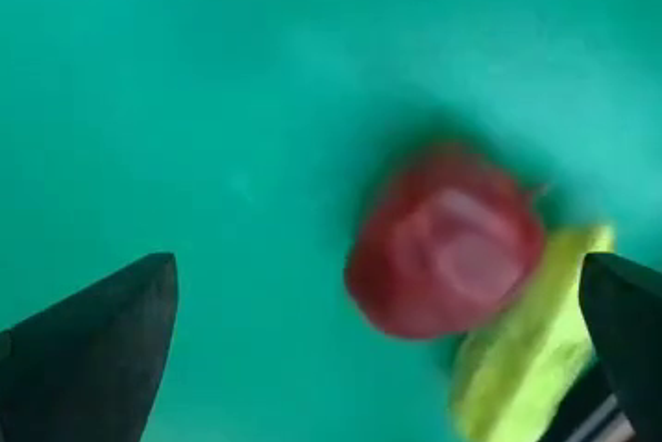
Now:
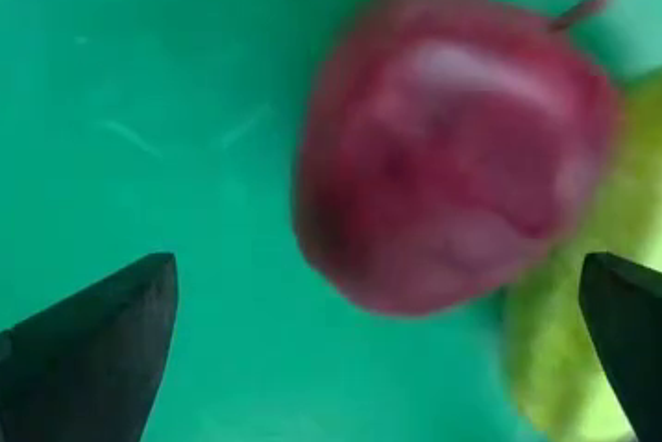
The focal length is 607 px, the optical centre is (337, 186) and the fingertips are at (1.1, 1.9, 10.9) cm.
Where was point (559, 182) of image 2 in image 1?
[504, 278]
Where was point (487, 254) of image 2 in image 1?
[458, 311]
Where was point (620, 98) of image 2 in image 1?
[546, 239]
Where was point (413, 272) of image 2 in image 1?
[413, 314]
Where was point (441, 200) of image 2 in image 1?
[437, 277]
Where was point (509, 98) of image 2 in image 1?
[486, 227]
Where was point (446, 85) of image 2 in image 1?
[453, 214]
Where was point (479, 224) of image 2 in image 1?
[456, 294]
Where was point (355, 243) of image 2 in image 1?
[383, 292]
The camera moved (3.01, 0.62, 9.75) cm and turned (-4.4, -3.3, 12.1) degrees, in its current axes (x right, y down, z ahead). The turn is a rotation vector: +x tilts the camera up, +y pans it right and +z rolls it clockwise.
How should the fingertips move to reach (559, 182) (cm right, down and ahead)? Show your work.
In image 1: (504, 278)
Lens distortion: small
Without the rotation = (504, 278) rotated by (4.4, 3.3, -12.1) degrees = (552, 191)
Disparity in y = 191 - 182 = 9 px, too small to triangulate
Depth by eye ≈ 12.9 cm
Right of the camera = (x - centre x) · depth / focal length = (559 - 337) · 12.9 / 607 = 4.7 cm
Down from the camera = (y - centre y) · depth / focal length = (182 - 186) · 12.9 / 607 = -0.1 cm
Offset = (right, down, depth) - fingertips = (4.7, -0.1, 12.9) - (1.1, 1.9, 10.9) = (3.6, -2.0, 2.0) cm
If I closed now, would that point be between the fingertips? no
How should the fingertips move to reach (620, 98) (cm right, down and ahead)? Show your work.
In image 1: (546, 239)
Lens distortion: small
Without the rotation = (546, 239) rotated by (4.4, 3.3, -12.1) degrees = (587, 144)
Disparity in y = 144 - 98 = 46 px
Pixels from centre = 144 - 186 = -42 px
Depth = (focal length · move down - pixels from centre · move ahead) / disparity = (607 · 0.62 - (-42) · 9.75) / 46 = (376.34 - (-409.5)) / 46 = 785.84 / 46 = 17.1 cm
Right of the camera = (x - centre x) · depth / focal length = (620 - 337) · 17.1 / 607 = 8.0 cm
Down from the camera = (y - centre y) · depth / focal length = (98 - 186) · 17.1 / 607 = -2.5 cm
Offset = (right, down, depth) - fingertips = (8.0, -2.5, 17.1) - (1.1, 1.9, 10.9) = (6.9, -4.4, 6.2) cm
If I closed now, would that point be between the fingertips? no
